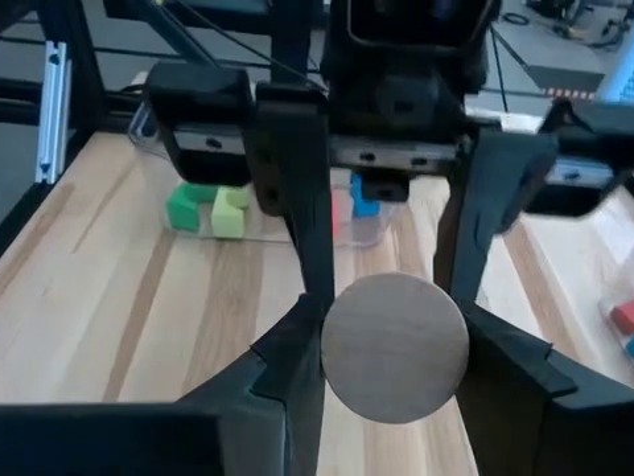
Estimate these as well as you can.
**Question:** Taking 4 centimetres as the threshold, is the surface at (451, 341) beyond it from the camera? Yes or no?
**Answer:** yes

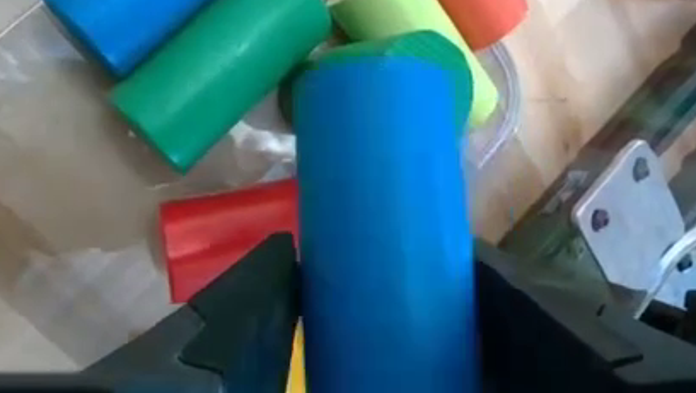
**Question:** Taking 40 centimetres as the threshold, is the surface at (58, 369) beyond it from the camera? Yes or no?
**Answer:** no

